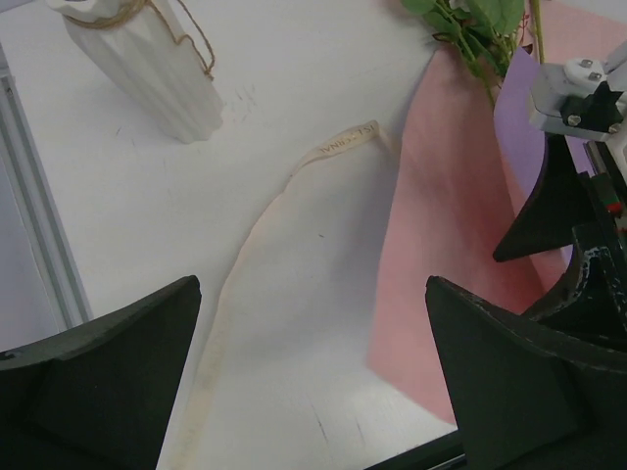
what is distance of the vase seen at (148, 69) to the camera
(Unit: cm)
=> About 31.4 cm
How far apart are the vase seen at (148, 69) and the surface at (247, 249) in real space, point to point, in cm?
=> About 22.0 cm
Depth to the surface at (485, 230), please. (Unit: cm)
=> About 45.9 cm
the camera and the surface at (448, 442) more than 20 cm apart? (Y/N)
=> Y
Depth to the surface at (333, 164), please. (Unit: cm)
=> About 47.3 cm
